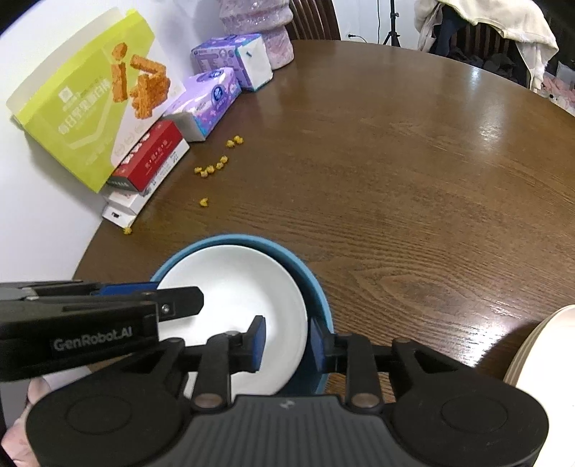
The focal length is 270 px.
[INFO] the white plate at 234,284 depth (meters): 0.17
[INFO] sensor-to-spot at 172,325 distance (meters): 0.17
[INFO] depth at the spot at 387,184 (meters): 0.28
